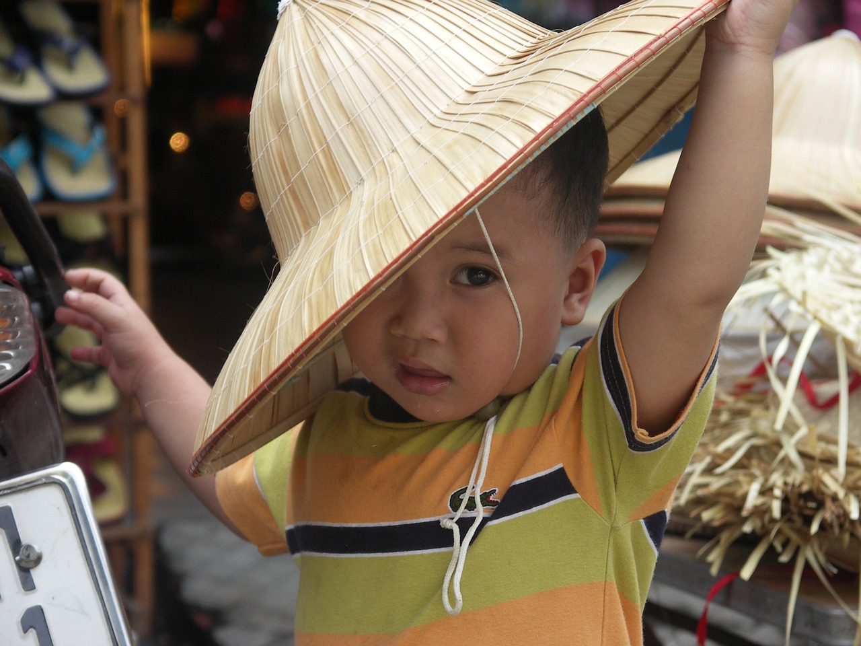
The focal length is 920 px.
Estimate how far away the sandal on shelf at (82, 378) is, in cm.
253.9
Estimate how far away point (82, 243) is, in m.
2.500
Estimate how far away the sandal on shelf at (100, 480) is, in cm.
261.9
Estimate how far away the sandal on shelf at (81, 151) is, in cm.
245.7
